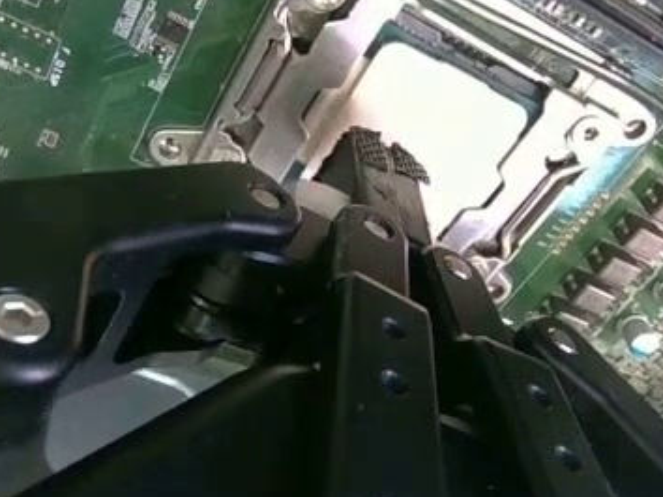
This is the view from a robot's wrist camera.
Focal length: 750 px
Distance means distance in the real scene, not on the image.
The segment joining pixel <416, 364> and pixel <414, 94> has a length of 3in.
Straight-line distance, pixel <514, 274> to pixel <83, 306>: 6in.
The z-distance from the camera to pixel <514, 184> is 7in.
